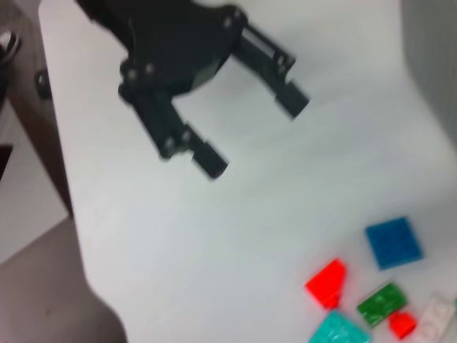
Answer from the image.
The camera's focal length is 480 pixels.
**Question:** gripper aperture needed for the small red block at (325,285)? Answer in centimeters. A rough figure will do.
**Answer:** 3 centimetres

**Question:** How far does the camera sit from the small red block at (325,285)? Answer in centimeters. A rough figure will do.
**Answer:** 32 centimetres

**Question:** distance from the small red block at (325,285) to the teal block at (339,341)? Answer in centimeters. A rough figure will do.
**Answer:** 4 centimetres

